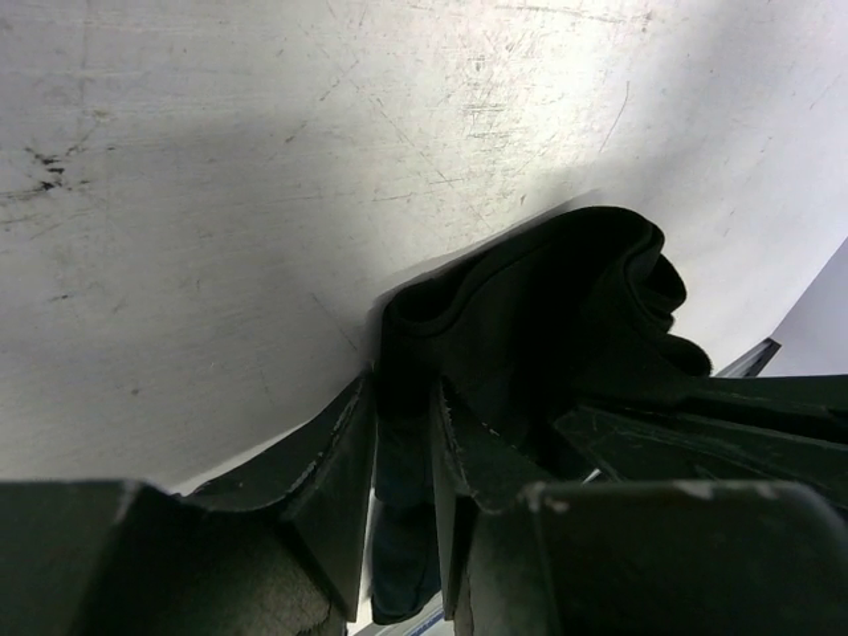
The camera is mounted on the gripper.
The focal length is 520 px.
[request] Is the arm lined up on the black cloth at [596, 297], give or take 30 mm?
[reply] no
